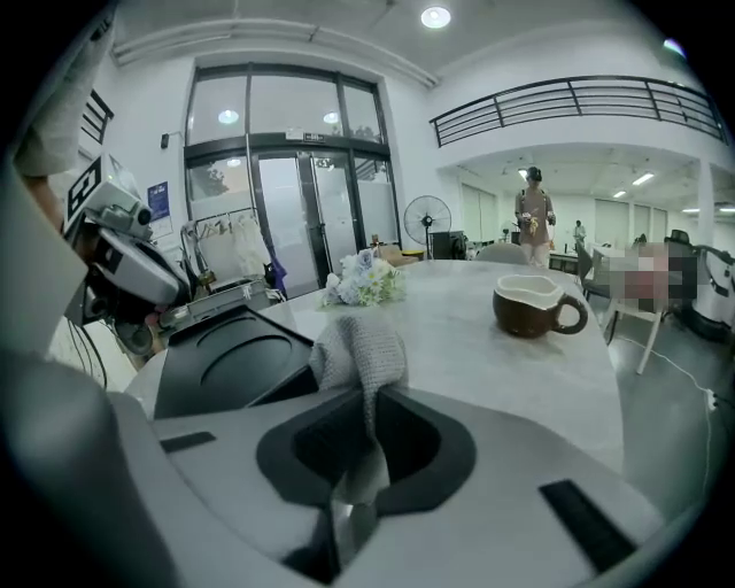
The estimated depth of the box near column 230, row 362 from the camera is 4.8 in.
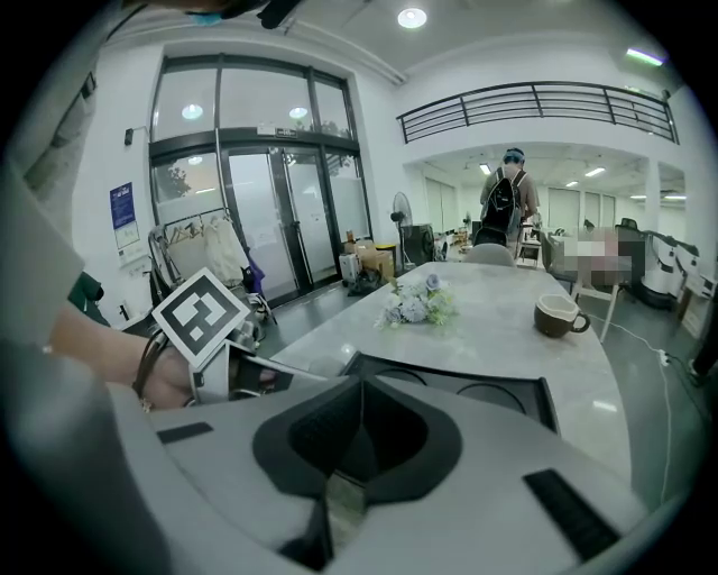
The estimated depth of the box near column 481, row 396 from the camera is 5.6 in.
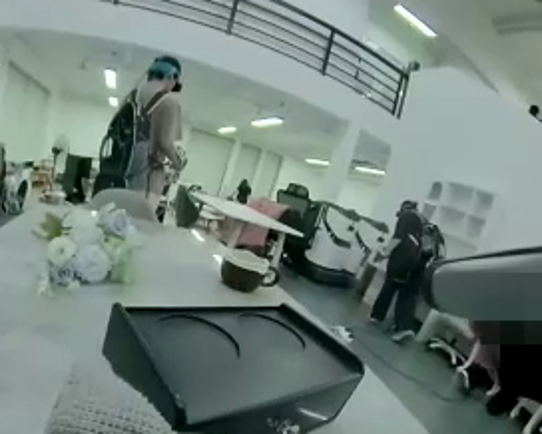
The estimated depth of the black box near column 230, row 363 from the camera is 9.4 in.
